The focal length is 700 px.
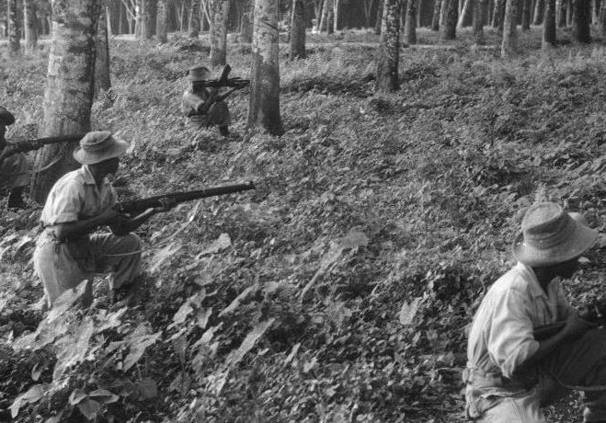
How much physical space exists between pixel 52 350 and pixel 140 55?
18.9m

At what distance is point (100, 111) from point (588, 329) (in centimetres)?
1222

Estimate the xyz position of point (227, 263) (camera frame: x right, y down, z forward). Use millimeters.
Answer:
(-710, 491, 6645)

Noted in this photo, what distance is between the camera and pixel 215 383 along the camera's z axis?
4.56 m

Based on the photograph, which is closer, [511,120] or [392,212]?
[392,212]

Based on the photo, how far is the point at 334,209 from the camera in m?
8.19

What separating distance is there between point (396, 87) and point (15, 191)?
8592 mm

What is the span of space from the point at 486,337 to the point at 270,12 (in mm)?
8781

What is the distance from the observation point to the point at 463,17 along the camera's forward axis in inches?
1353

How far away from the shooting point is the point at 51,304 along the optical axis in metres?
6.21

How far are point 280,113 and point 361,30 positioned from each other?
24.7 m

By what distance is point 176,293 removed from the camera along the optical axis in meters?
6.21

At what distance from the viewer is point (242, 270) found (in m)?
6.55

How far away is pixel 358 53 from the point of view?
21862 millimetres

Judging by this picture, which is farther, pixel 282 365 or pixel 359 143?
pixel 359 143

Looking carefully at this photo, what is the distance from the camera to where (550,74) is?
48.7ft

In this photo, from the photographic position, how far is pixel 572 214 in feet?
13.0

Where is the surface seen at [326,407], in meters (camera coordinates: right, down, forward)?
(0.15, 1.26, 4.47)

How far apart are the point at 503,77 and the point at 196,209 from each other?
946 centimetres

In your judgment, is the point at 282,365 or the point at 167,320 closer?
the point at 282,365

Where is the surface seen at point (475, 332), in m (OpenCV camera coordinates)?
(0.99, 0.69, 3.95)

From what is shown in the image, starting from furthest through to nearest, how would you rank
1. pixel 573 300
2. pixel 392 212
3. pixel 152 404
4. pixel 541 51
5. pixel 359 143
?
1. pixel 541 51
2. pixel 359 143
3. pixel 392 212
4. pixel 573 300
5. pixel 152 404

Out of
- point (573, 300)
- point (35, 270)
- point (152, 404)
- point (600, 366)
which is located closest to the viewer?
point (600, 366)
